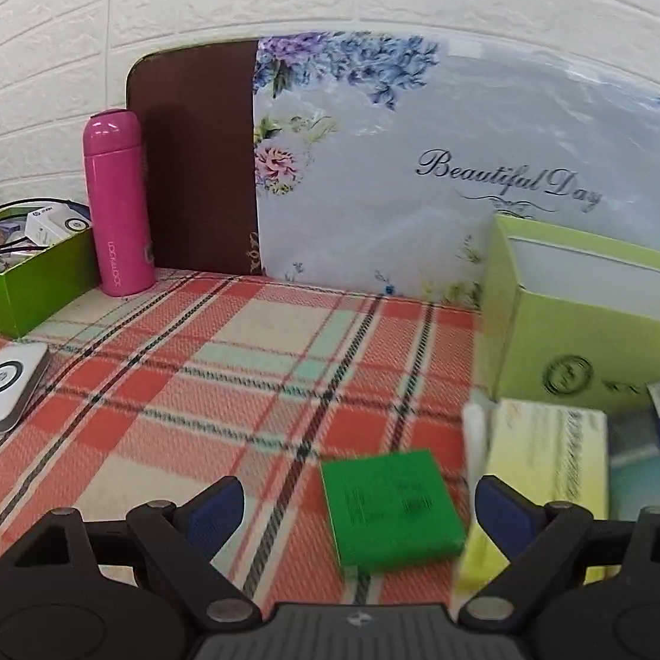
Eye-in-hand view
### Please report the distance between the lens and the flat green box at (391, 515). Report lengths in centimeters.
19.6

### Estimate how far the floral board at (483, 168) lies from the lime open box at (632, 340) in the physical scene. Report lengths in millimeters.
202

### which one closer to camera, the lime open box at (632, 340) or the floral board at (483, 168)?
lime open box

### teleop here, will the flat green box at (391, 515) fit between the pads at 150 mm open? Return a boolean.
True

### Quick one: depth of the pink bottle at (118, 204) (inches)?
14.4

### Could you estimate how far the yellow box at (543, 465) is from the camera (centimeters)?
21.0

